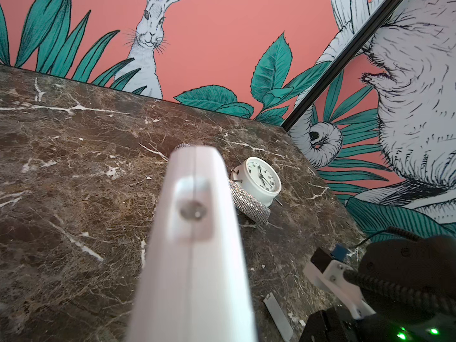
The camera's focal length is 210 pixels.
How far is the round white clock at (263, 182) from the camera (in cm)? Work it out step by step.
Physical size ≈ 10.3 cm
Edges: (240, 164), (278, 193)
Apparent size = √((278 − 240)² + (193 − 164)²) = 48 px
Depth = focal length × physical size ÷ apparent size = 210 × 10.3 ÷ 48 = 45.1 cm
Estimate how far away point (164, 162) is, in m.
0.448
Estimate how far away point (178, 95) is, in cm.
65.2
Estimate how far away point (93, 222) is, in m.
0.304
